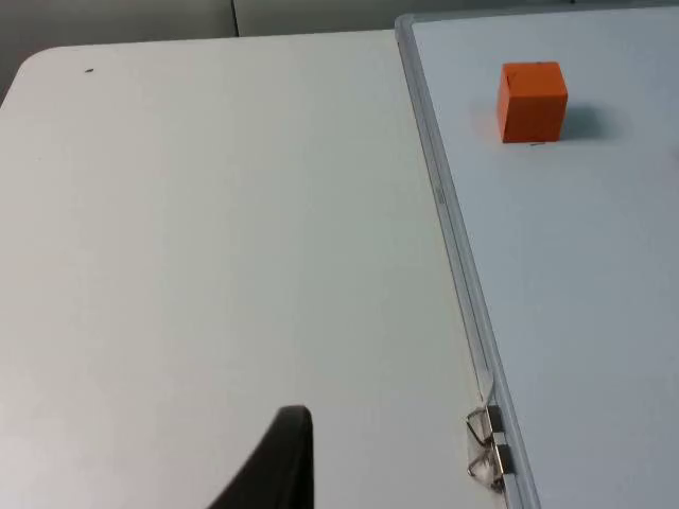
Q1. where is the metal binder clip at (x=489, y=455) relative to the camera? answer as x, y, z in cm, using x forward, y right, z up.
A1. [40.7, 9.1, -11.8]

